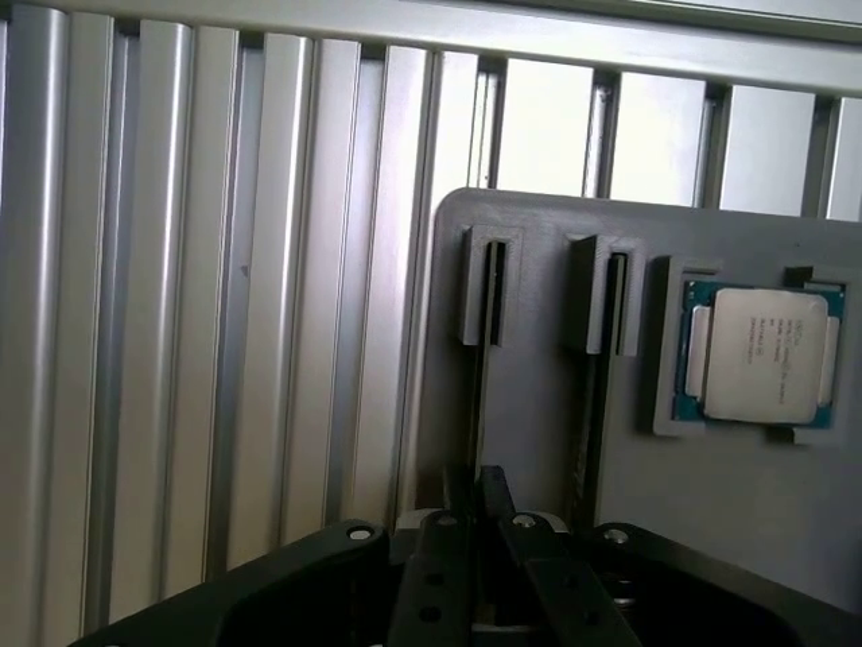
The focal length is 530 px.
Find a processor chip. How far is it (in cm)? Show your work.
Location: (760, 352)
Opposite edges: (681, 349), (835, 361)
Size in pixels = sqrt((835 - 681)^2 + (361 - 349)^2) = 154 px
Actual size ≈ 5.1 cm
Distance from the camera = focal length * actual size / size in pixels = 530 * 5.1 / 154 = 17.6 cm
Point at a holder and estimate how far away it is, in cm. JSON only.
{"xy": [539, 432], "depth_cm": 17.7}
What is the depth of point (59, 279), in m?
0.175
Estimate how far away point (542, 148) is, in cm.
18.0
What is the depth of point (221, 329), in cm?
18.0
